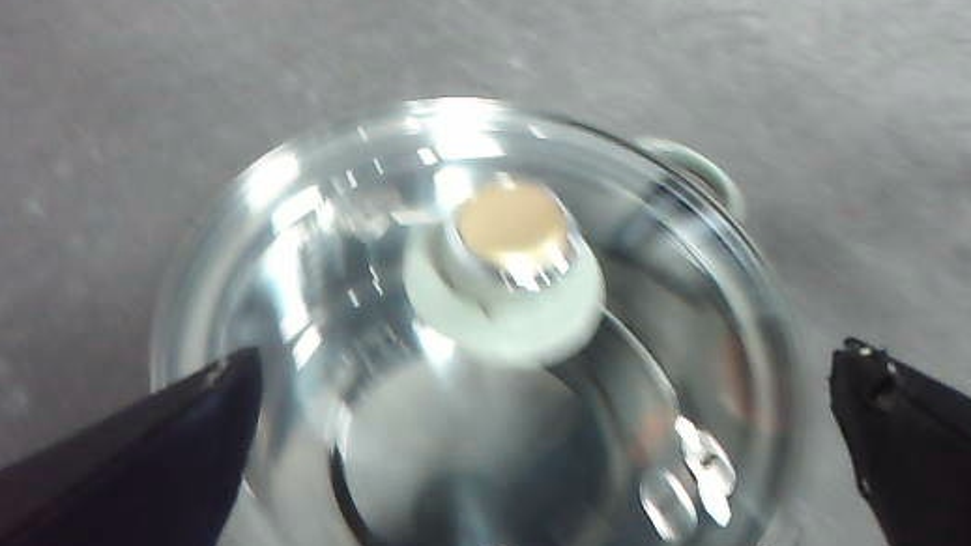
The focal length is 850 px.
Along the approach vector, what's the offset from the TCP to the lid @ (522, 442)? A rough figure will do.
About 236 mm

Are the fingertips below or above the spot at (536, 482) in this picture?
Above

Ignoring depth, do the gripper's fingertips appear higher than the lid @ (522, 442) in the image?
Yes

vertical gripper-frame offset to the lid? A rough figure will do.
187 mm down

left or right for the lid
Left

